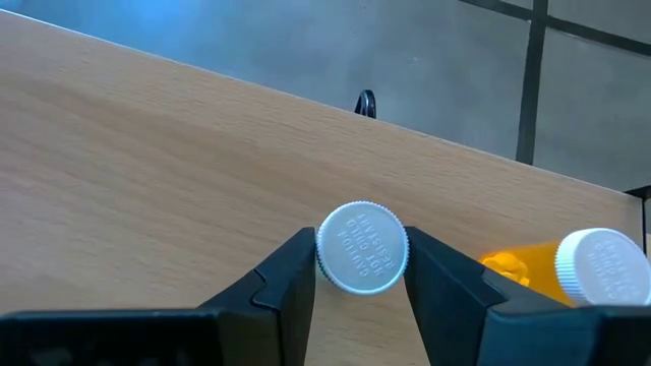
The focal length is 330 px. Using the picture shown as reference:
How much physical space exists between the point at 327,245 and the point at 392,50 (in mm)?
1463

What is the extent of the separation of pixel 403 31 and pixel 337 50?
321 millimetres

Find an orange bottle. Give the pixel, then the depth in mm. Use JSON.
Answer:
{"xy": [570, 266], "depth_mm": 99}

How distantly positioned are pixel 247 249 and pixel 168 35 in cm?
145.7

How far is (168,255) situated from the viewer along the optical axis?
0.147m

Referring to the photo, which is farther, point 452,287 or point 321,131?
point 321,131

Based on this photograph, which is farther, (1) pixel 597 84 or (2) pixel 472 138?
(1) pixel 597 84

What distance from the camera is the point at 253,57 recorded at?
1.320 meters

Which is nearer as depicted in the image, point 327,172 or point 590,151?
point 327,172

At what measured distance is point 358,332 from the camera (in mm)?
146

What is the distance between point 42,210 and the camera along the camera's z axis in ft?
0.480

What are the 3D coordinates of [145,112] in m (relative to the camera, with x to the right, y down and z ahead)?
(-0.094, -0.036, 0.164)

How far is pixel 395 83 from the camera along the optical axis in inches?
53.49

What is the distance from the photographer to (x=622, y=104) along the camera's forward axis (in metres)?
1.474

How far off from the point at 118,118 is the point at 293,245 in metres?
0.130

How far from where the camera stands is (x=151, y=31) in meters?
1.310

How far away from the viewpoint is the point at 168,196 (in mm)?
154

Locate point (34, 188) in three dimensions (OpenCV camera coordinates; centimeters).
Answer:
(-13.6, 0.2, 14.8)

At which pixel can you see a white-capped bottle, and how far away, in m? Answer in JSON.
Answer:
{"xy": [363, 247], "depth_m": 0.092}
